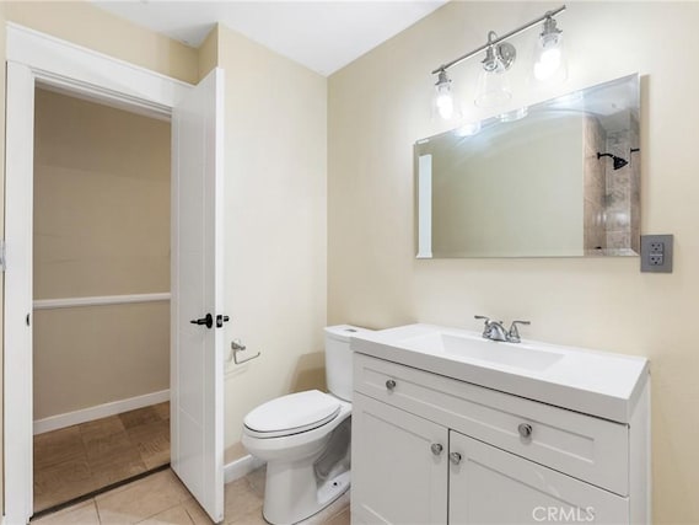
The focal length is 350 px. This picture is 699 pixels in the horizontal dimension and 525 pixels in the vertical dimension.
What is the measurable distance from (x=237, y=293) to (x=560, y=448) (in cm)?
161

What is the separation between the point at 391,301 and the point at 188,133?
1350 millimetres

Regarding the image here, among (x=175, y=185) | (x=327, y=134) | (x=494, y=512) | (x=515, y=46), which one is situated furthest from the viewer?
(x=327, y=134)

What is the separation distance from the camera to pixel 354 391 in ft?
4.77

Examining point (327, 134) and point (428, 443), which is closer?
point (428, 443)

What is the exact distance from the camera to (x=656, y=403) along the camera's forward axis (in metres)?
1.11

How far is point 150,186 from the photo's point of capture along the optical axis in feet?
9.66

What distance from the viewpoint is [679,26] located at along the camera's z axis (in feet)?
3.47

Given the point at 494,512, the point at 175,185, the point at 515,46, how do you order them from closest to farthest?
the point at 494,512
the point at 515,46
the point at 175,185

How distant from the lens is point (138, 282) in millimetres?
2912

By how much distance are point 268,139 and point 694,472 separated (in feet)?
7.53

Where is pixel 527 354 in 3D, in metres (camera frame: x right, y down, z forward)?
(0.66, 0.34, 1.28)

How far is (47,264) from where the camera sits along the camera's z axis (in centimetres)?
253

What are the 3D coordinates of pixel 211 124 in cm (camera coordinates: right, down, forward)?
(-60, -60, 158)

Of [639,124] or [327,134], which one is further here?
[327,134]

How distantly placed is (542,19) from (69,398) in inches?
137

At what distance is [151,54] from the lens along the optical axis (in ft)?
6.29

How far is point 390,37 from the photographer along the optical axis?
194 centimetres

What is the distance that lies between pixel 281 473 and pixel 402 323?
898 mm

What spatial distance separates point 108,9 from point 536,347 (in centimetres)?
247

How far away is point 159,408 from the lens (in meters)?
2.88

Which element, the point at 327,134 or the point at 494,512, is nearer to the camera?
the point at 494,512

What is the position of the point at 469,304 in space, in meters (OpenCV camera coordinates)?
(0.55, 0.19, 1.58)
